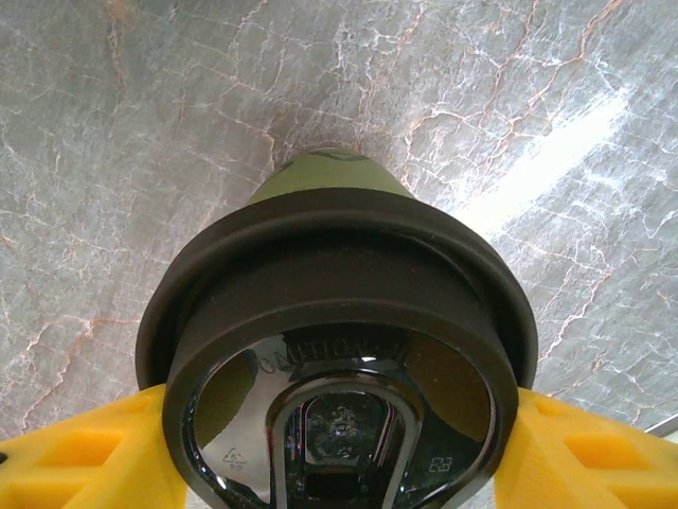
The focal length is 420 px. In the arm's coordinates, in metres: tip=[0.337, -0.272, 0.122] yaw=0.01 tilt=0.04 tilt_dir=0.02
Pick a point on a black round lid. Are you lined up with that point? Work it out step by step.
Black round lid: at (339, 265)
Going straight down, the gripper lands at: (339, 409)
Gap right in the image ≈ 0.000 m
Gap up in the image ≈ 0.040 m
Image right, in the arm's axes = (cos(yaw), sin(yaw)) = (cos(0.01), sin(0.01)) = (1.000, 0.010)
Image up, in the arm's axes = (-sin(yaw), cos(yaw)) = (-0.010, 1.000)
Move = gap right × image right + gap up × image up = 0.000 × (1.000, 0.010) + 0.040 × (-0.010, 1.000) = (0.000, 0.040) m
New position = tip + move = (0.337, -0.272) + (0.000, 0.040) = (0.337, -0.232) m
Length of the move = √(0.000² + 0.040²) = 0.040 m
Lined up (within 0.02 m)? 0.040 ≥ 0.02, so no
